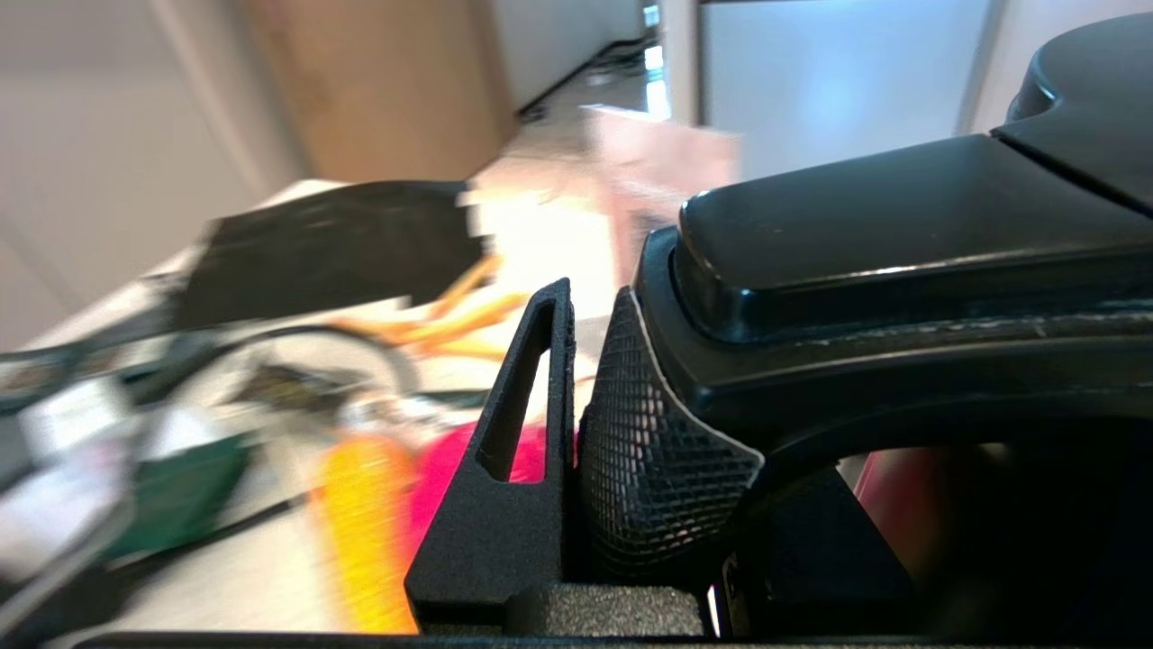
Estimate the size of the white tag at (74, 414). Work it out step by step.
Real size ≈ 7.3 cm
Edges: (26, 439), (123, 391)
Size in the image = sqrt((123 - 26)^2 + (439 - 391)^2) = 108 px
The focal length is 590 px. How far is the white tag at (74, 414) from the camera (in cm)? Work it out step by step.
Depth = focal length * real size / size in the image = 590 * 7.3 / 108 = 39.9 cm
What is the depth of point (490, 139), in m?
2.80
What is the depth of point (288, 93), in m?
1.89
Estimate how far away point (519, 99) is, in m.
3.13
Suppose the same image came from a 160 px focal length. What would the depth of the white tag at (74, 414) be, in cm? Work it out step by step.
Depth = focal length * real size / size in the image = 160 * 7.3 / 108 = 10.8 cm
